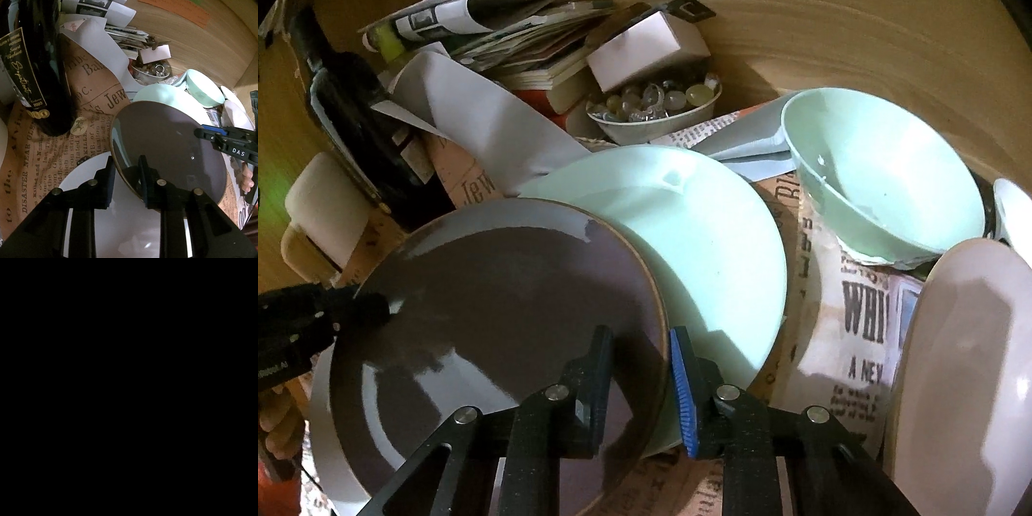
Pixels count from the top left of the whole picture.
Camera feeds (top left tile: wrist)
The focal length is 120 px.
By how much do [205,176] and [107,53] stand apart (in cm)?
23.0

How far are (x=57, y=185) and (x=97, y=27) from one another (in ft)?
0.709

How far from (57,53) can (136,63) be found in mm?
187

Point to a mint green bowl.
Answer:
(204, 89)

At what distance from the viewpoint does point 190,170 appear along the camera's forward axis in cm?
15.1

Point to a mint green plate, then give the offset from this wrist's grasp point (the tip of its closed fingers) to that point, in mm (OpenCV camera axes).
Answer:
[165,93], offset (84, -115, 129)

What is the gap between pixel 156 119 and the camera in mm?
192

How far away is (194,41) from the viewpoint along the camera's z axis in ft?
0.817

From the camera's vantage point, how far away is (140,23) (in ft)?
0.702

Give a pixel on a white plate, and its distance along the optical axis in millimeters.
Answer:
[127,228], 108 millimeters

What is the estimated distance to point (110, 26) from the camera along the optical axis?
13.6 centimetres

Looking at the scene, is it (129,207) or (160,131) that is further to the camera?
(160,131)

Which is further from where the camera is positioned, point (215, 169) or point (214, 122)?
point (214, 122)

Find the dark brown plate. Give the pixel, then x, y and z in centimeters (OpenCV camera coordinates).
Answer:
(167,146), at (5.6, 2.6, 17.0)

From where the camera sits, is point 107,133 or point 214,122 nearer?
point 107,133

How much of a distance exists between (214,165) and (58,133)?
0.818ft

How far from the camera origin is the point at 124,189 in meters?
0.136

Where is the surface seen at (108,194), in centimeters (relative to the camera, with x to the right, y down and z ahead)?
(-1.4, 4.5, 7.4)

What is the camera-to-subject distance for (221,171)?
0.142 m

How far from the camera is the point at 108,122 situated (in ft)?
0.611

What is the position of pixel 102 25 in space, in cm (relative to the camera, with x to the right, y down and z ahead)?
(-3.7, -14.5, 12.2)

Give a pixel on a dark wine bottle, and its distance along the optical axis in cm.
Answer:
[34,69], 7.5 cm
